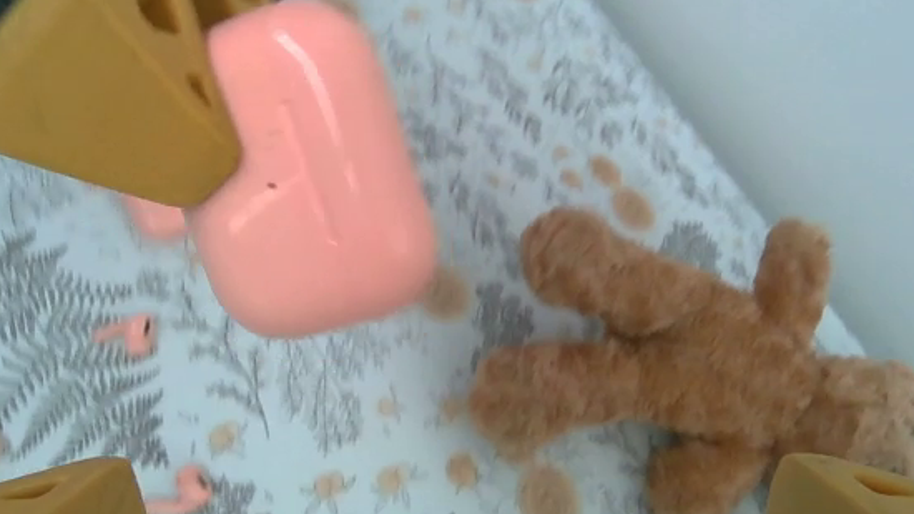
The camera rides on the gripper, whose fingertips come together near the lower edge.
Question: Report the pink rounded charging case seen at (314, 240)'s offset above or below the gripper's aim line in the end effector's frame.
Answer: Up by 2.4 cm

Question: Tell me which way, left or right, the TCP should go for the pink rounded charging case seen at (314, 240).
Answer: Left

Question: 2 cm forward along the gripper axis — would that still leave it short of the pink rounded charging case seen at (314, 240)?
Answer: Yes

